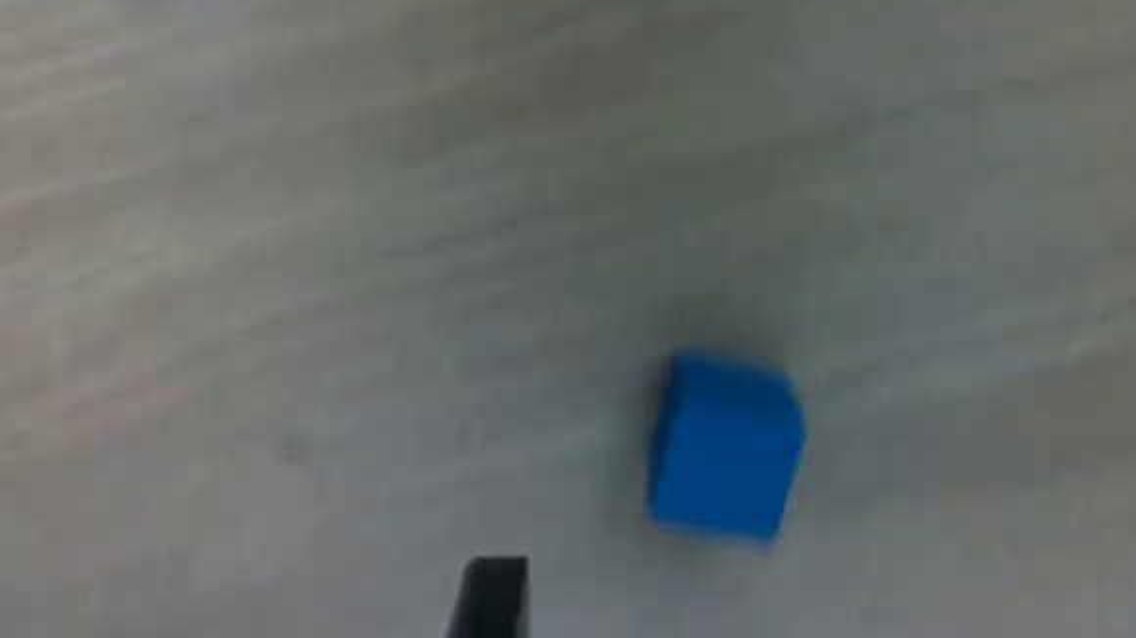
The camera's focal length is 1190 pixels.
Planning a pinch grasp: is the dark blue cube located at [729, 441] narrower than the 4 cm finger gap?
Yep.
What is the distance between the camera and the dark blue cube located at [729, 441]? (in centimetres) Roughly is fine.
24 cm.
